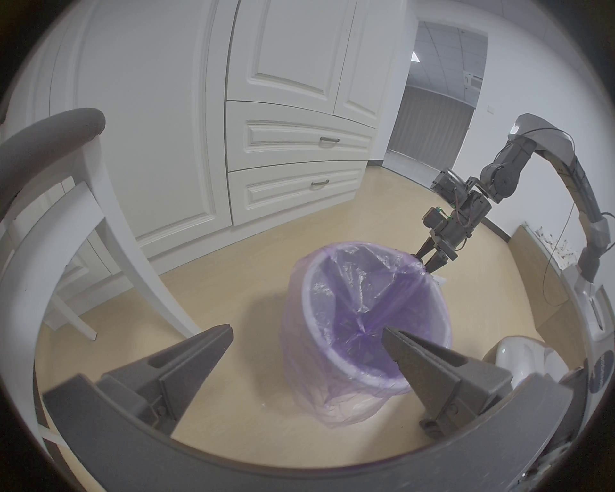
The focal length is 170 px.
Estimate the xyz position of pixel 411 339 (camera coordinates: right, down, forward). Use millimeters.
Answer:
(52, 46, 68)

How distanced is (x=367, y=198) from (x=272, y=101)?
92.1cm

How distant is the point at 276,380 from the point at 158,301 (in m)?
0.276

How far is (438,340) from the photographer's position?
6.61 inches

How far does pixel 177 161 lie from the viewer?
0.294 m

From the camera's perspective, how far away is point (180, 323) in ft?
0.722

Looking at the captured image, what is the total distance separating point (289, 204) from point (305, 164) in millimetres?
169

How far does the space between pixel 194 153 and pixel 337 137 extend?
1.766 ft

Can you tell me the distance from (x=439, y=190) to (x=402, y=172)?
101.45 inches

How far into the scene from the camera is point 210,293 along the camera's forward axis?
1.364 ft

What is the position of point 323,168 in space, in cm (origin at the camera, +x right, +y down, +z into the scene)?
(6.9, -33.0, 66.0)

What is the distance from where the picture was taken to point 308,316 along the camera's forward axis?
17.6 centimetres

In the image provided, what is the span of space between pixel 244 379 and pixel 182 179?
0.475m

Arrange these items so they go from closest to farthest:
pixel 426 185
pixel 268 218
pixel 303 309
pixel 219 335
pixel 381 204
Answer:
pixel 219 335
pixel 303 309
pixel 268 218
pixel 381 204
pixel 426 185

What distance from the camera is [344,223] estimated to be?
799mm

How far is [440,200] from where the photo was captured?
160.5cm

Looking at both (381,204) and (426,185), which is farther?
(426,185)

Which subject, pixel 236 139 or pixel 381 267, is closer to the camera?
pixel 381 267

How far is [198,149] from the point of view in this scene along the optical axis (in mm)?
315

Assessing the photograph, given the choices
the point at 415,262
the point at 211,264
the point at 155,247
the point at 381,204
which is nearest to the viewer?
the point at 415,262

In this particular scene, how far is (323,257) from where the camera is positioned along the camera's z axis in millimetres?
251

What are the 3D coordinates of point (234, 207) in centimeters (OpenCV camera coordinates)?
(-22.4, -12.2, 48.2)

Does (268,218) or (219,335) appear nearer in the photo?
(219,335)
